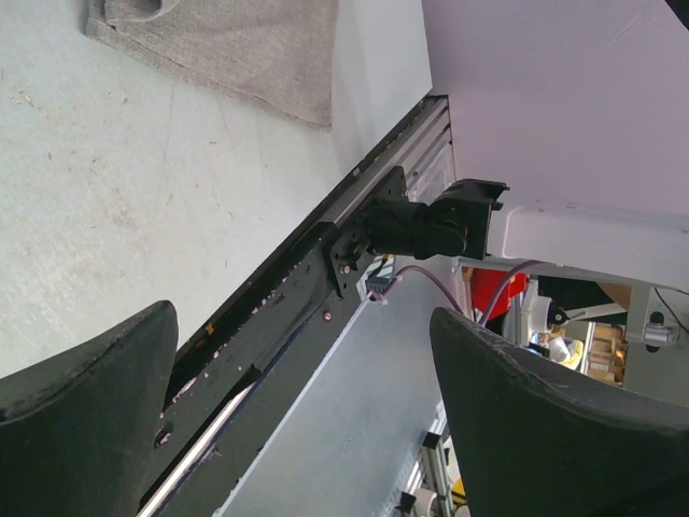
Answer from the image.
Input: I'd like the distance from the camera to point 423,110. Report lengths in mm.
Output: 702mm
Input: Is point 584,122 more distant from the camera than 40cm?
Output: yep
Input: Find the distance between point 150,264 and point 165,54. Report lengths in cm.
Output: 14.1cm
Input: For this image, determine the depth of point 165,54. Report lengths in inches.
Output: 11.7in
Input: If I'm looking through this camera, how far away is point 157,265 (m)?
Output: 0.310m
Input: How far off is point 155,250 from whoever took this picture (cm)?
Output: 30.8cm
